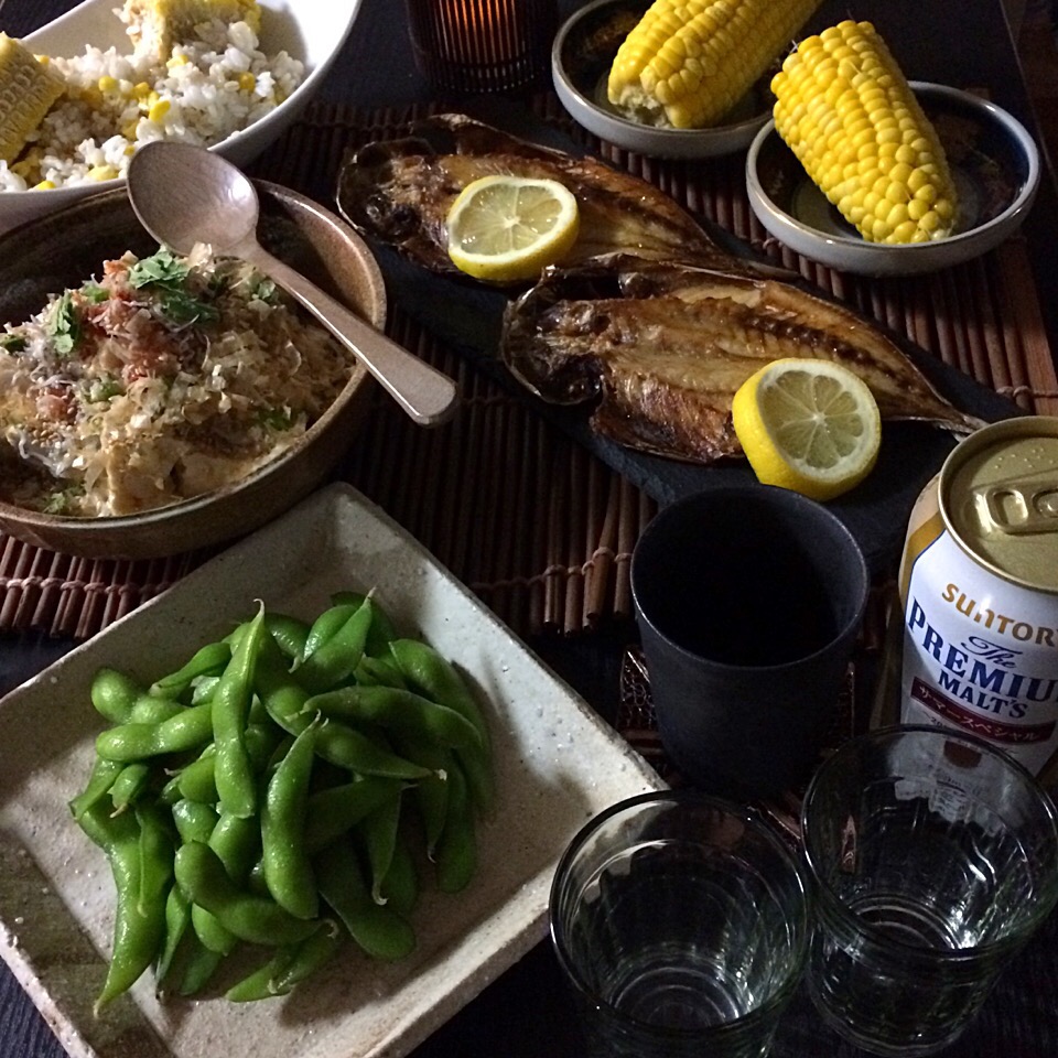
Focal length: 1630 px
[request] Length of the black ceramic cup near (746, 632) (longest side)? Give it in mm.
[reply] 87
[request] How wide must the gripper open to fit around the black ceramic cup near (746, 632)? Give it in mm.
[reply] 60
[request] Tell me if the corn on the cob near (864, 137) is wider than 100mm.
[reply] No
[request] the lemon slice near (808, 427) how wide
Give it in mm.
[reply] 50
[request] How far is the green soybean pod near (237, 721) to the lemon slice near (808, 427)? Give it in mm.
[reply] 204
[request] Estimate the physical length of the green soybean pod near (237, 721) from the picture. Give it in mm.
[reply] 58
[request] What's the straight distance from the black ceramic cup near (746, 632) over to the black slate plate near (659, 475)? Give it in mm.
[reply] 89
